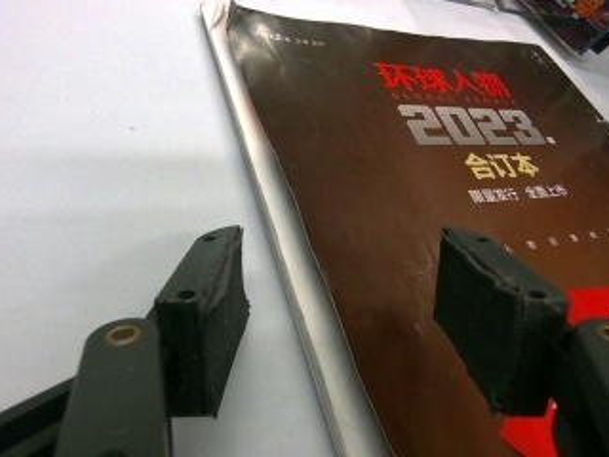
[INFO] less depth (the point at [497, 267] vs the point at [37, 84]): the point at [497, 267]
[INFO] viewer distance to the point at [248, 427]: 9.6 centimeters
[INFO] line length the point at [431, 353] to the point at [147, 96]: 12.1 centimeters
[INFO] the point at [147, 96] vs the point at [406, 358] farther: the point at [147, 96]
[INFO] the point at [406, 358]–the point at [471, 431] distance: 2.4 centimeters
[INFO] depth at the point at [471, 431]: 10.7 centimeters
[INFO] the point at [431, 353] distance to camera: 10.4 centimeters
[INFO] line length the point at [248, 427] to the point at [497, 267]: 6.6 centimeters
